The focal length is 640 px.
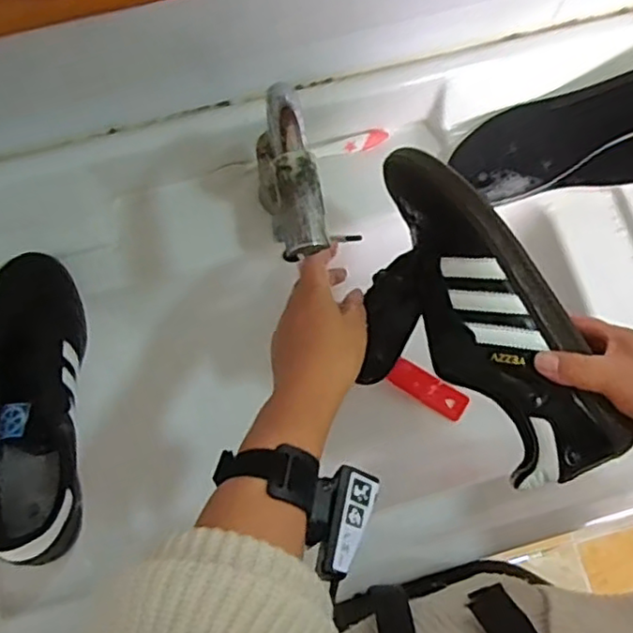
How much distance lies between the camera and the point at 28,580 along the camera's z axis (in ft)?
1.949

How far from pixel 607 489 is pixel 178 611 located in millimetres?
443

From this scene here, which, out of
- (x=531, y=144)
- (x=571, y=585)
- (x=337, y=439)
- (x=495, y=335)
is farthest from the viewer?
(x=571, y=585)

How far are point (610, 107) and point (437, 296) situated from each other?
348 millimetres

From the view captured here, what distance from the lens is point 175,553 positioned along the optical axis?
0.327 m

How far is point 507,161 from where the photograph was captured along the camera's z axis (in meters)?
0.691

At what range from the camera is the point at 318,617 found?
1.087 feet

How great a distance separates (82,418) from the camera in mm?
612

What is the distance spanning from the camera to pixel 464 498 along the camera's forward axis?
0.584 metres

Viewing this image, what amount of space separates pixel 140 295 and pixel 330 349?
0.997ft

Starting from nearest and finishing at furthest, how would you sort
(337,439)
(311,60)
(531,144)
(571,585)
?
(311,60) < (531,144) < (337,439) < (571,585)

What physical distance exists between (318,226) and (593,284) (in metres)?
0.396

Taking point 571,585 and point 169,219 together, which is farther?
point 571,585

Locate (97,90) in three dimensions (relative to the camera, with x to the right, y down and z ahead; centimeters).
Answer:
(-20.2, -20.7, 58.6)

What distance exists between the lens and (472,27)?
635 millimetres

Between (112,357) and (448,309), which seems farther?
(112,357)

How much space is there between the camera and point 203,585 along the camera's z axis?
0.305 metres

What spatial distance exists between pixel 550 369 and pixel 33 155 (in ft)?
1.664

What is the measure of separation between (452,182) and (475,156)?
0.242 meters

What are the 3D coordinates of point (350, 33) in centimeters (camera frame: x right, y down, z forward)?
(3.2, -27.1, 61.6)

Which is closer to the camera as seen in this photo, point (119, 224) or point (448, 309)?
point (448, 309)

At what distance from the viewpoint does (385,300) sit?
539 mm

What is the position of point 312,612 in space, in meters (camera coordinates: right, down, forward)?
(-0.002, 0.154, 0.328)
